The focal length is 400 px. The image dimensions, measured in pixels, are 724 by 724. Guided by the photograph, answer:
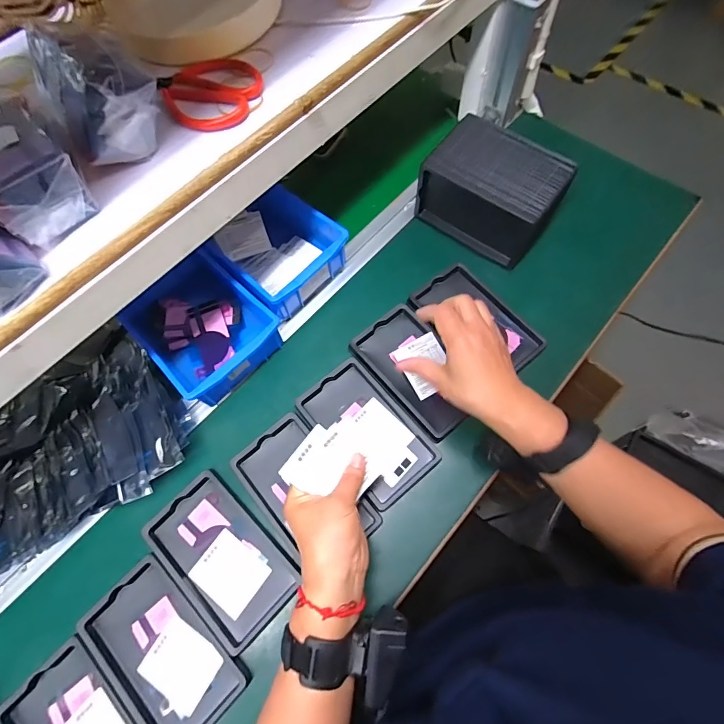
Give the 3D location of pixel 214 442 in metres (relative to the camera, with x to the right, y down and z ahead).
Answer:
(-0.175, 0.096, 0.476)

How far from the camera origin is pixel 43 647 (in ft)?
1.318

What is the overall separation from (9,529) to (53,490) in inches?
2.68

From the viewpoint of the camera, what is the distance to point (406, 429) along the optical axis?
46.9 cm

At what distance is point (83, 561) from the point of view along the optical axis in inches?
16.62

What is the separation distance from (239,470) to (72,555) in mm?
192

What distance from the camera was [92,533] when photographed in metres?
0.431

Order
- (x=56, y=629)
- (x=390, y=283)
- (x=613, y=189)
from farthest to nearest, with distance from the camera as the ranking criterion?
1. (x=613, y=189)
2. (x=390, y=283)
3. (x=56, y=629)

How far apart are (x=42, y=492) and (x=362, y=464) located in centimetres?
35.3

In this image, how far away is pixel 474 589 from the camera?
1.847 feet

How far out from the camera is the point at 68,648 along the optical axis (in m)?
0.389

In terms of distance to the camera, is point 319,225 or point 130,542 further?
point 319,225

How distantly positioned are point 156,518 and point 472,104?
2.289ft

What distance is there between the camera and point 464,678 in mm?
283

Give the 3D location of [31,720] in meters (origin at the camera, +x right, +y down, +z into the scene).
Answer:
(-0.311, 0.338, 0.378)

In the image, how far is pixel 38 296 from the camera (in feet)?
0.942

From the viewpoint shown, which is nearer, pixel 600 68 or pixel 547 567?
pixel 547 567

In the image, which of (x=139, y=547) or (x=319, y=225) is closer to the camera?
(x=139, y=547)

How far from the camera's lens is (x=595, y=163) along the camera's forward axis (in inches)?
26.12

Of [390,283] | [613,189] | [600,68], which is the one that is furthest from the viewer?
[600,68]

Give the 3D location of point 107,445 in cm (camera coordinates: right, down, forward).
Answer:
(-27.5, 9.1, 43.3)

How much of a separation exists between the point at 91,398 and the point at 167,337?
0.109 meters

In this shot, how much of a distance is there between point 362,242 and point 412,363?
0.235 m
